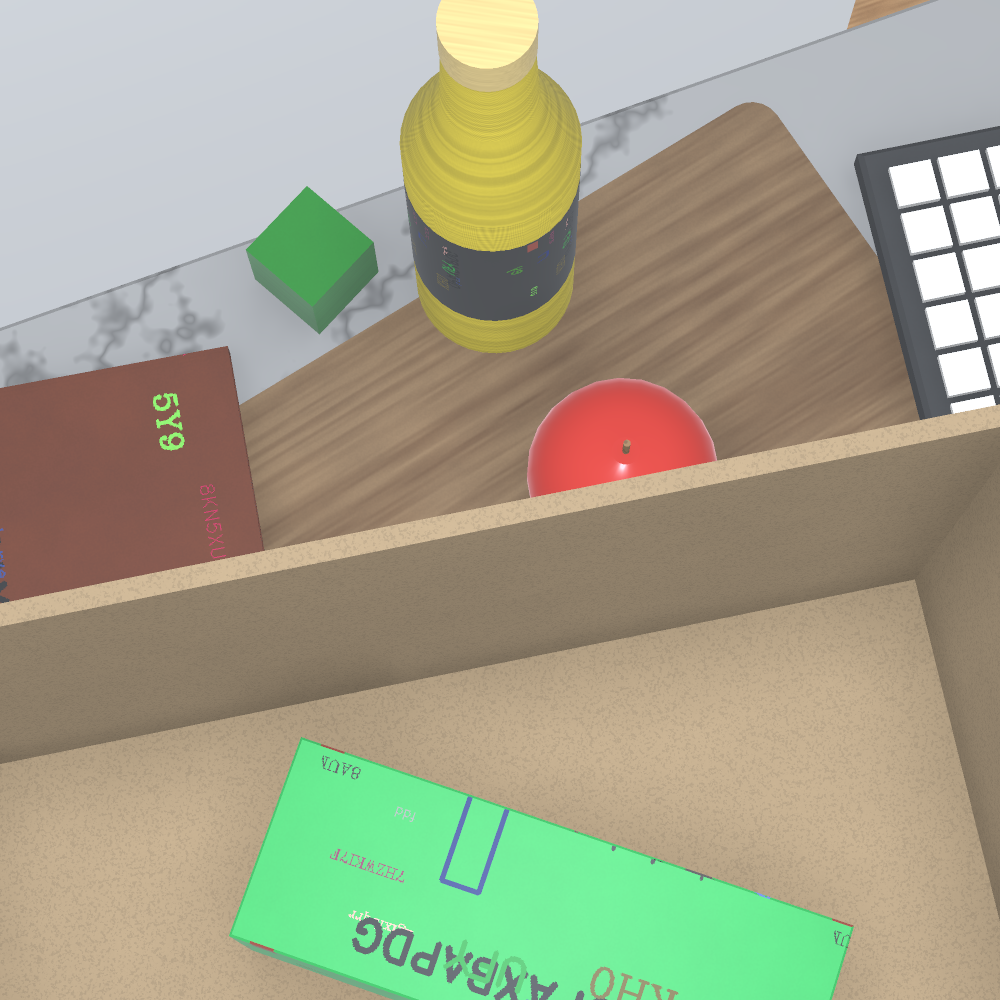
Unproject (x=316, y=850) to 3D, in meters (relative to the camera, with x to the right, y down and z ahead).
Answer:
(-0.061, 0.116, 0.827)

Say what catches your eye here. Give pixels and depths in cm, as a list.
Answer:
- cube (313, 259): 92.3 cm

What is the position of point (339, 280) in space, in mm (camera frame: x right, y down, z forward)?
(-59, -81, 923)

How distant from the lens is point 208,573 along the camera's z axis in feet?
2.310

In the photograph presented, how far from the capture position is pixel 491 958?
819mm

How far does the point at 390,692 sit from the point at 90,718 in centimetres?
11.5

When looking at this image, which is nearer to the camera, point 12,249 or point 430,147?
point 430,147

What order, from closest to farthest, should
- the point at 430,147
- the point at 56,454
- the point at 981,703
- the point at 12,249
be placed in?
the point at 430,147 < the point at 981,703 < the point at 56,454 < the point at 12,249

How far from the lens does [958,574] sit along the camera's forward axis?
84.8 cm

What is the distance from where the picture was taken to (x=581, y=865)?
2.709ft

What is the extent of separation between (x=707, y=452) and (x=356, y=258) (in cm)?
15.0

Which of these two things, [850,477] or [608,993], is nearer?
[850,477]

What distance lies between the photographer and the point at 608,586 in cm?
82.0

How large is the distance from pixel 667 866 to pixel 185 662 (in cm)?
17.2

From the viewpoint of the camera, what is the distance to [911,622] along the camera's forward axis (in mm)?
919

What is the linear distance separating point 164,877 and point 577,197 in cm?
28.4

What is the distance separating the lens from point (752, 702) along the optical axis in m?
0.913

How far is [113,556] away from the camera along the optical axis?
0.921 meters
